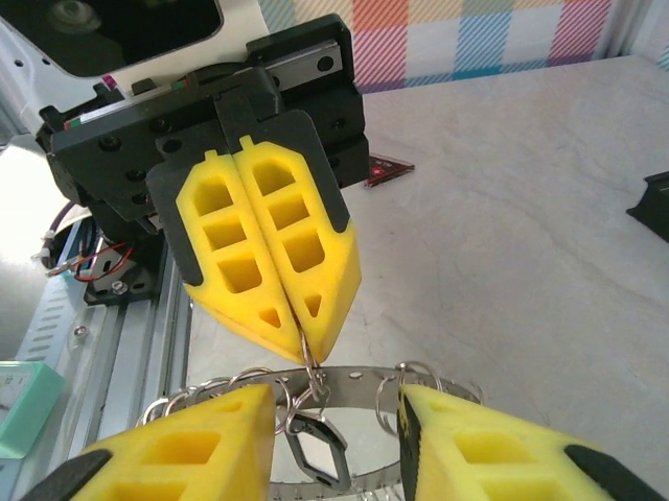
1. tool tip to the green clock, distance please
~30.2 centimetres.
